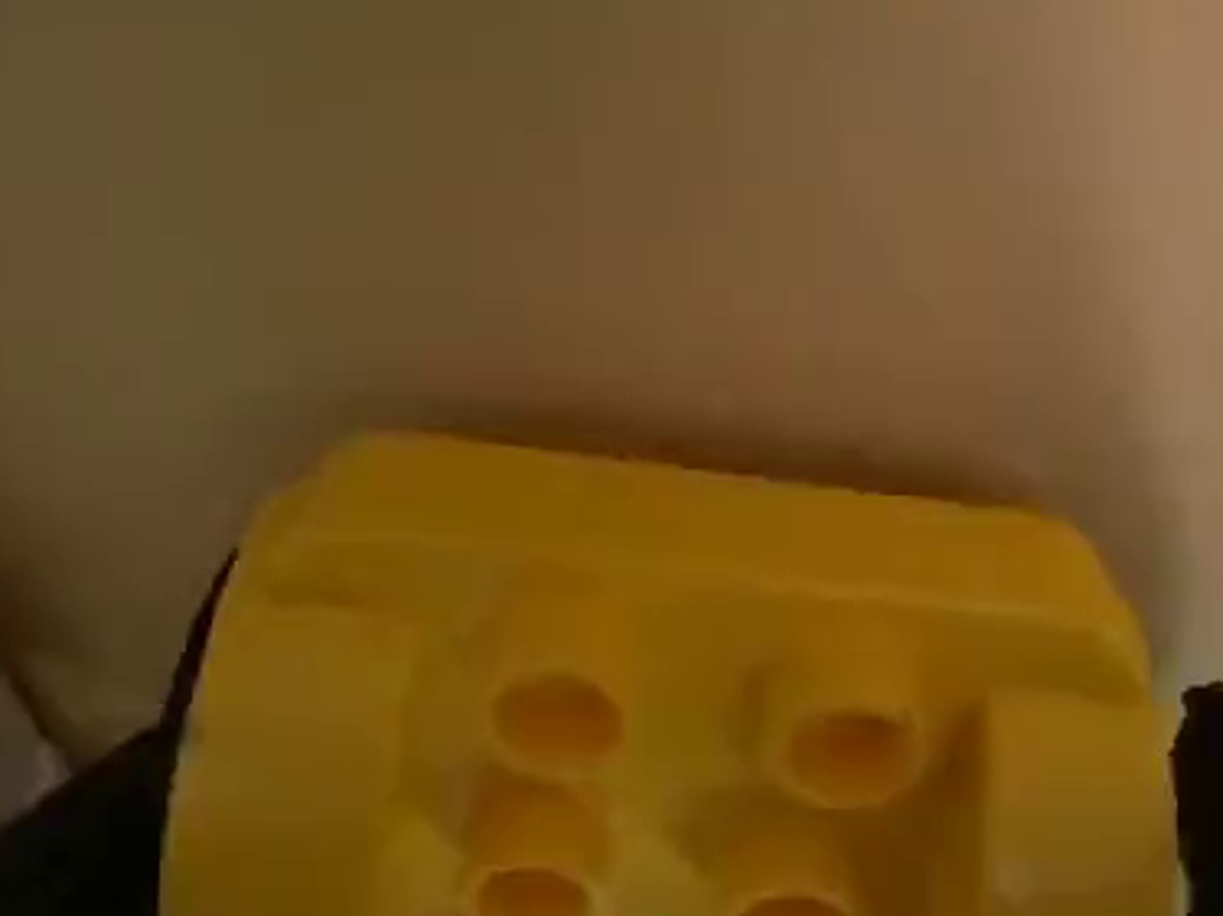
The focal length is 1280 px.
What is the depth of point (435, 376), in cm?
8.9
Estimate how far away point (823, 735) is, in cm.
7.0
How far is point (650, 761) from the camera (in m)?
0.071
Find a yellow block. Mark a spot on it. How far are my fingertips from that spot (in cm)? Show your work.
Where the fingertips would meet: pixel (716, 761), depth ≈ 9.5 cm
Yellow block: pixel (591, 761), depth ≈ 6.8 cm
Forward = object depth − fingertip depth = 6.8 − 9.5 = -2.7 cm
Right of the fingertips ≈ -0.7 cm
Down from the fingertips ≈ -1.0 cm
Straight-line distance = √(forward² + right² + down²) = √((-2.7)² + (-0.7)² + (-1.0)²) = 3.0 cm
